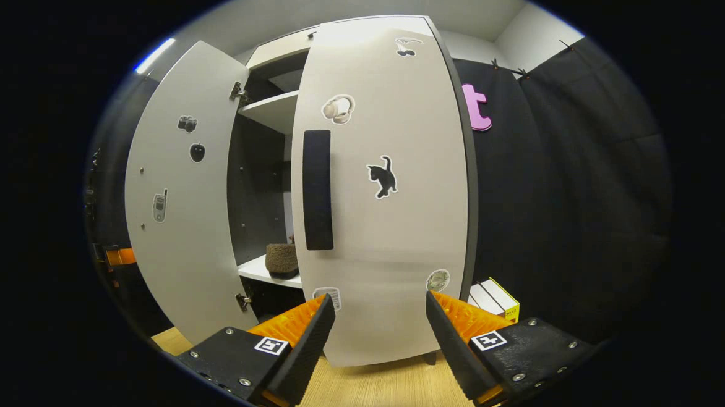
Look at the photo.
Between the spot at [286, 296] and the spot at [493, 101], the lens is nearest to the spot at [286, 296].
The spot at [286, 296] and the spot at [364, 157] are 628 millimeters apart.
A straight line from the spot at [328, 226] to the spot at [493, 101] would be 1104 millimeters long.
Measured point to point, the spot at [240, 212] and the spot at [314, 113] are 391 millimeters apart.
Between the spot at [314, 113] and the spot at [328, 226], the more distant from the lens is the spot at [314, 113].
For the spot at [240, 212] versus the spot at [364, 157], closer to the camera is the spot at [364, 157].
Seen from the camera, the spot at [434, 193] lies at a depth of 238 millimeters.
